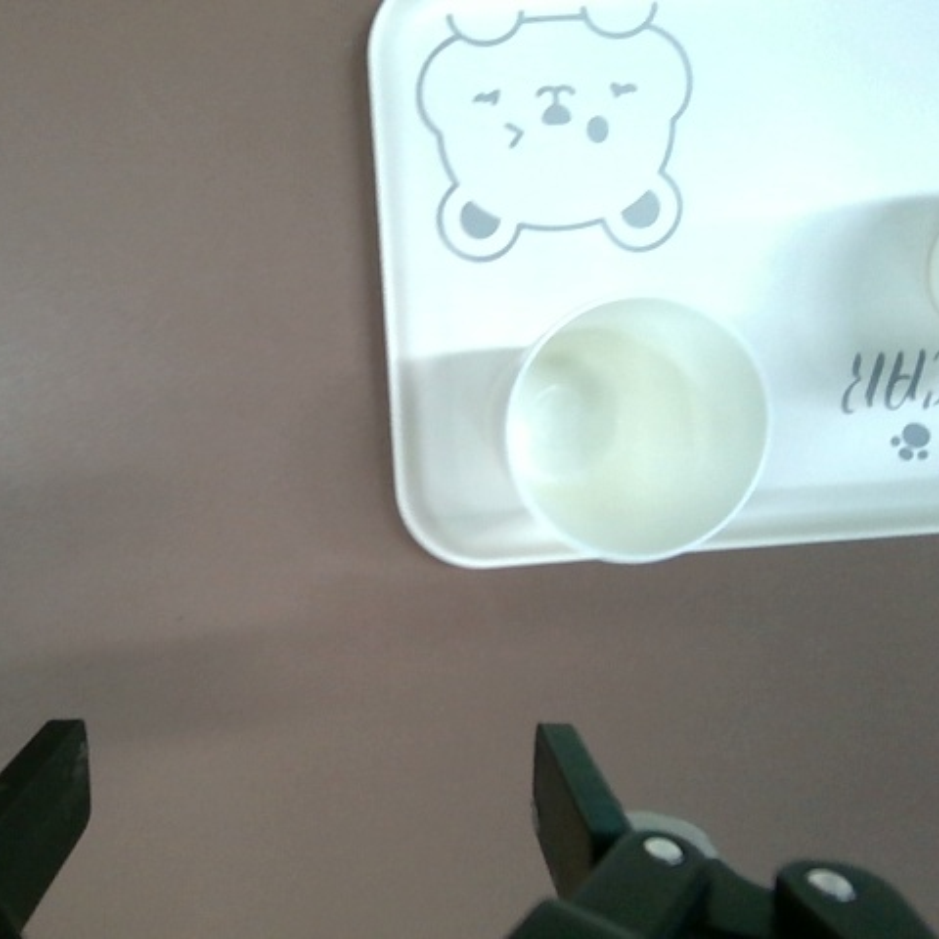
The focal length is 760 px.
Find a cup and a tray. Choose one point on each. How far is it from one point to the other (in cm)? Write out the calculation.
Cup: at (636, 419), depth ≈ 29.5 cm
Tray: at (767, 165), depth ≈ 28.6 cm
Difference in the image plane ≈ 10.7 cm
Depth difference = 29.5 − 28.6 = 0.9 cm
Distance = √(difference in the image plane² + depth difference²) = √(10.7² + 0.9²) = 10.7 cm
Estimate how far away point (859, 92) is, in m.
0.284
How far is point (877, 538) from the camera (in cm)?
30.6
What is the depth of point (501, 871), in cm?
31.8
